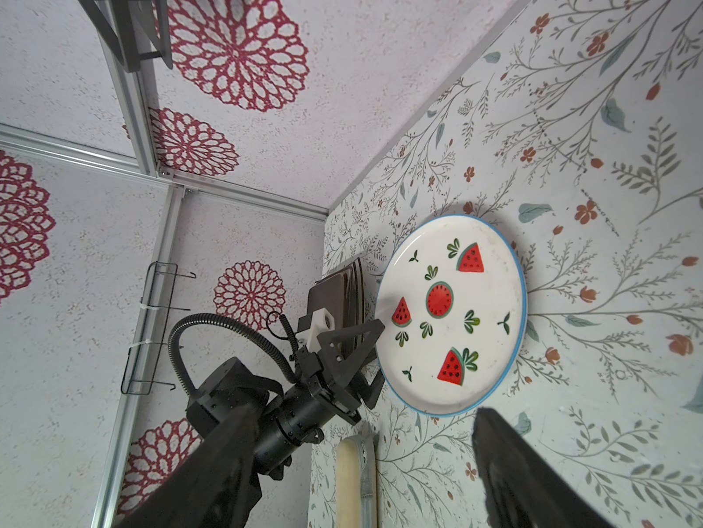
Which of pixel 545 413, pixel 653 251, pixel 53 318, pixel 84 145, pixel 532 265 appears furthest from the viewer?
pixel 84 145

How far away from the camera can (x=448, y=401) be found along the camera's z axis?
31.8cm

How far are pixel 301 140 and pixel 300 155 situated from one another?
0.050 metres

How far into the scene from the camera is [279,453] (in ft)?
1.101

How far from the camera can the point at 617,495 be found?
0.186 meters

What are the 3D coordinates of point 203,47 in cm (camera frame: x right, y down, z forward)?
(-21.1, -29.1, 42.6)

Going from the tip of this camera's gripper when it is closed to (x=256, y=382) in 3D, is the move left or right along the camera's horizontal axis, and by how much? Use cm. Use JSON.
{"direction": "left", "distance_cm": 10.9}

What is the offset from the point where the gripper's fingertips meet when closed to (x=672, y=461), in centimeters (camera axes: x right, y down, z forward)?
(18.5, 6.0, 7.0)

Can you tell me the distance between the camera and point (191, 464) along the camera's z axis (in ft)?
0.236

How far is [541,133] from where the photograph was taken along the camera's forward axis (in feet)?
0.874

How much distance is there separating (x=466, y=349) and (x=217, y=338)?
587 millimetres

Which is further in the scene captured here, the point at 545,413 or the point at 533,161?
the point at 533,161

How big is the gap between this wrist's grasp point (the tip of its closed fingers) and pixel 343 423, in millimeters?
511

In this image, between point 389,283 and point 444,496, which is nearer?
point 444,496

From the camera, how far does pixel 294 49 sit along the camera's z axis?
1.384 feet

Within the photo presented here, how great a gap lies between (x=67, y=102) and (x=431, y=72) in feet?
2.046

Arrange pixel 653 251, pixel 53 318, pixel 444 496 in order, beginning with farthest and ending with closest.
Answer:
pixel 53 318 > pixel 444 496 > pixel 653 251

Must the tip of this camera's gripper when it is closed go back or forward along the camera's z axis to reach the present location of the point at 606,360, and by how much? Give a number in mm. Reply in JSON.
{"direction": "forward", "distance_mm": 104}

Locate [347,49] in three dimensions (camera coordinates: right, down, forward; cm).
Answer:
(-0.4, -28.9, 41.8)

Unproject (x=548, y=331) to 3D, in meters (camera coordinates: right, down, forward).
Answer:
(0.165, 0.052, 0.239)

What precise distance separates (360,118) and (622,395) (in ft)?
1.663

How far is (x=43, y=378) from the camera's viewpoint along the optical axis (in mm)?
566

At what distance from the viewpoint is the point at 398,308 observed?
0.424 meters

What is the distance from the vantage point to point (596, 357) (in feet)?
0.674

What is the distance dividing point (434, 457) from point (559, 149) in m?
0.326

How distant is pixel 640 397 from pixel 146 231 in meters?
0.829

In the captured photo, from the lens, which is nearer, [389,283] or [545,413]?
[545,413]
